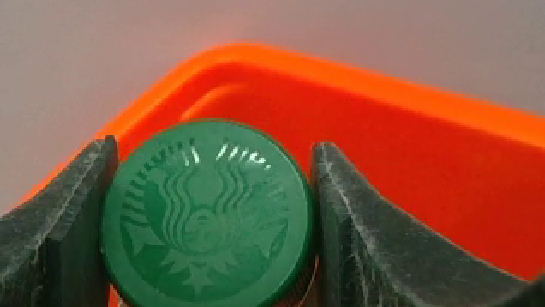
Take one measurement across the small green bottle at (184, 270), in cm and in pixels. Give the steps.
Physical size ≈ 3.7 cm
Opposite edges: (110, 274), (315, 264)
Size in pixels = sqrt((315 - 110)^2 + (274 - 264)^2) = 205 px
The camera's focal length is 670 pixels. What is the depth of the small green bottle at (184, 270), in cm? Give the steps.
Depth = focal length * physical size / size in pixels = 670 * 3.7 / 205 = 12.1 cm
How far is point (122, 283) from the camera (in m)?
0.119
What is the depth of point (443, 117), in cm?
32.7
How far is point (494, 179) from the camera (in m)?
0.325
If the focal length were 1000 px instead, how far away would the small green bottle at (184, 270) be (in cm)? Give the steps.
Depth = focal length * physical size / size in pixels = 1000 * 3.7 / 205 = 18.0 cm
